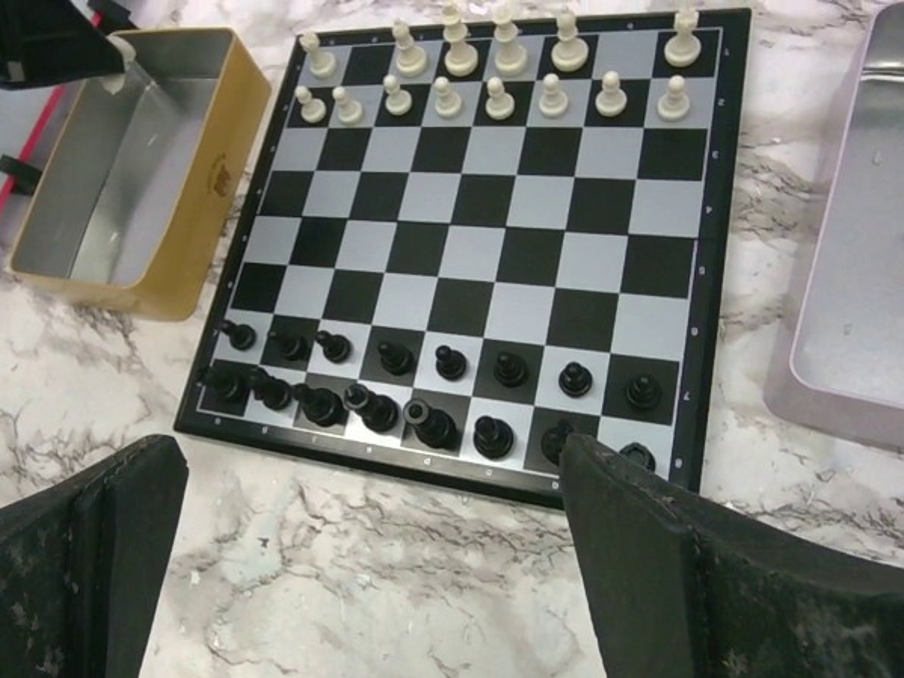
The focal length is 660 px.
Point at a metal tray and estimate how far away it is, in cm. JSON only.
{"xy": [901, 351], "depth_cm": 29.3}
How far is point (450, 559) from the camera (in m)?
0.329
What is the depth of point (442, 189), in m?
0.375
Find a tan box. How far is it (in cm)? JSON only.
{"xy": [136, 189], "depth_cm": 47.6}
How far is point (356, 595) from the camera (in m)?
0.338
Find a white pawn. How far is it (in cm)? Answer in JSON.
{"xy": [673, 104], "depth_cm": 34.0}
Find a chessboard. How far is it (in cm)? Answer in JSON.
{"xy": [465, 308], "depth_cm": 34.9}
